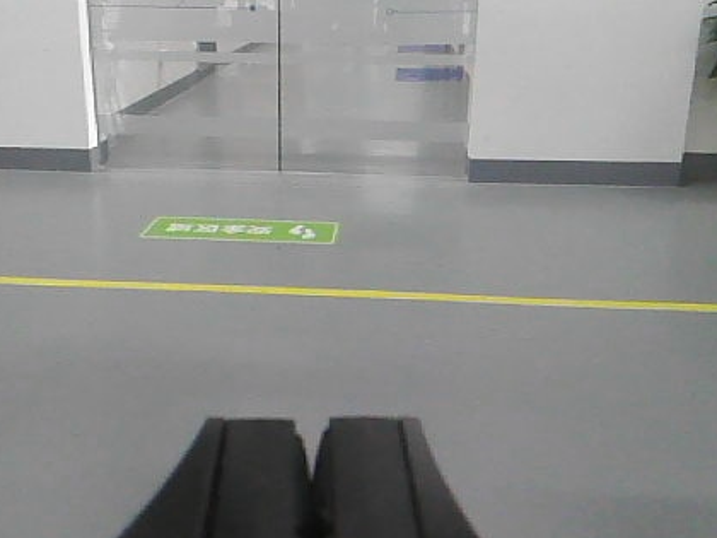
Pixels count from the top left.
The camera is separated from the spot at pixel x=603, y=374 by 2.17 m.
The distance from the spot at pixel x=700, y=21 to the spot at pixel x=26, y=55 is 2.96 m.
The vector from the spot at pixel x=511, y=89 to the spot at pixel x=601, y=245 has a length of 1.00 m.
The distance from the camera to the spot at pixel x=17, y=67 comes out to 3.78 m.
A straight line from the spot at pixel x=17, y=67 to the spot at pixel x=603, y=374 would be 2.95 m long.
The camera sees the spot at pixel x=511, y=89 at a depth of 3.78 m.
